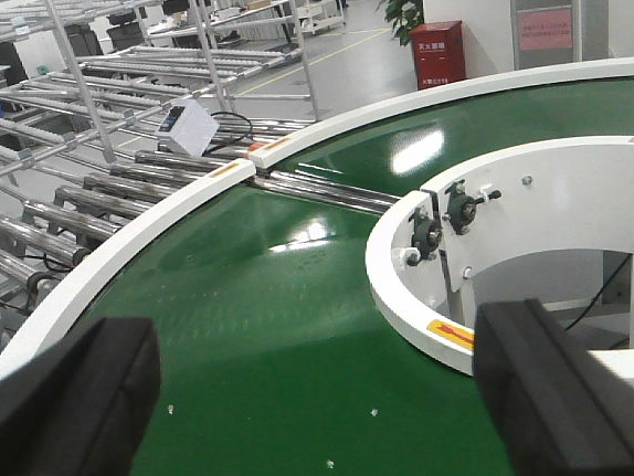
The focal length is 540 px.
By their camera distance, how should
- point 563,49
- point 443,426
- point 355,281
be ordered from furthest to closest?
point 563,49 > point 355,281 > point 443,426

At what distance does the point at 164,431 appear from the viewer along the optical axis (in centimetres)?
66.8

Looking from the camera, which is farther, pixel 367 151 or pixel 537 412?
pixel 367 151

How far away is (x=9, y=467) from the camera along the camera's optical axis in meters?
0.08

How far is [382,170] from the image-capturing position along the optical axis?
119.2cm

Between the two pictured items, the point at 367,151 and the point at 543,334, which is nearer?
the point at 543,334

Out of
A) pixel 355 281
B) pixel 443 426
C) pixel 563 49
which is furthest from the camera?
pixel 563 49

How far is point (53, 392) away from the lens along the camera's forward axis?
0.311 ft

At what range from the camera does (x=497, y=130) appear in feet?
4.06

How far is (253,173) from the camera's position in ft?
4.33

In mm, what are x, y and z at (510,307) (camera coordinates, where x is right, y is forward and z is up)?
(40, 113, -14)

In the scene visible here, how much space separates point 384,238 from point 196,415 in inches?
14.98

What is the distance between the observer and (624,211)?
1.01 meters

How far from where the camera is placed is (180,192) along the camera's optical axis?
1232 millimetres

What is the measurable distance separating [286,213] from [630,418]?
3.368ft

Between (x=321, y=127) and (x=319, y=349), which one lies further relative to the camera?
(x=321, y=127)

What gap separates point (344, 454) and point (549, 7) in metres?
2.86

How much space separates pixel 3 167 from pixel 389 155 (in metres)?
1.25

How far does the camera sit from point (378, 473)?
55.4cm

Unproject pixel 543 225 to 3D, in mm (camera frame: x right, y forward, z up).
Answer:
(447, 1076, 24)

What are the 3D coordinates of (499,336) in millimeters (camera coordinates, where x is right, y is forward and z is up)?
(35, 107, -19)

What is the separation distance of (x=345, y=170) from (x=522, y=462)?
3.794 feet

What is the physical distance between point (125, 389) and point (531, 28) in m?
3.22
